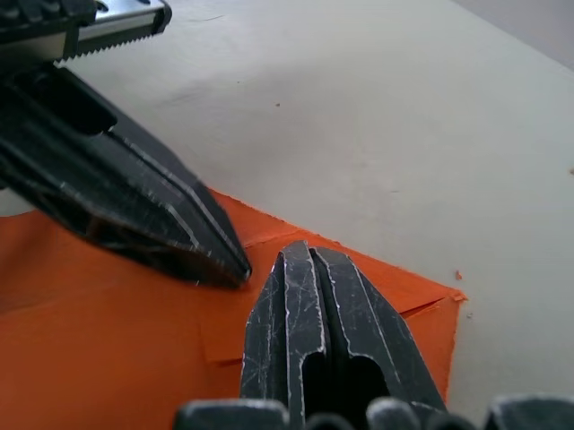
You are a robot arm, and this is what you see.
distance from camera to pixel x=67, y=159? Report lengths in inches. 3.3 inches
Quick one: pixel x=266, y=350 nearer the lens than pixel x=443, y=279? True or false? True
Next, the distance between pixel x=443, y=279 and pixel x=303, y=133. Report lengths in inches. 2.9 inches
